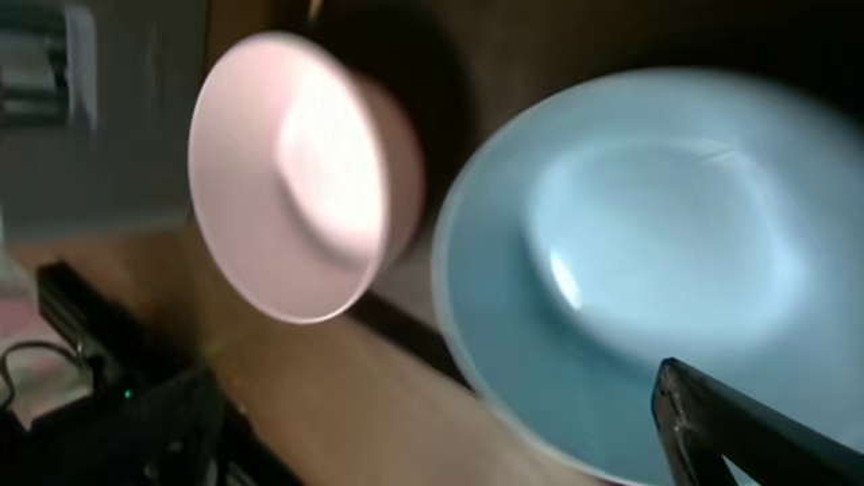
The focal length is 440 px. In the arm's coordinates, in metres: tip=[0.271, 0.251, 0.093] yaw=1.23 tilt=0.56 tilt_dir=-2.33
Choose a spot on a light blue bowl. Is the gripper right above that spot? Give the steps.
Light blue bowl: at (650, 234)
Going straight down, the gripper lands at: (550, 284)
Error right in the image ≈ 0.034 m
Error up in the image ≈ 0.025 m
Image right, in the arm's axes = (cos(yaw), sin(yaw)) = (cos(1.23), sin(1.23)) = (0.334, 0.942)
Image up, in the arm's axes = (-sin(yaw), cos(yaw)) = (-0.942, 0.334)
Move = error right × image right + error up × image up = 0.034 × (0.334, 0.942) + 0.025 × (-0.942, 0.334) = (-0.012, 0.040) m
Target = tip + move = (0.271, 0.251) + (-0.012, 0.040) = (0.259, 0.291) m
Distance to move = √((-0.012)² + 0.040²) = 0.042 m
Lined up (within 0.02 m)? 0.042 ≥ 0.02, so no
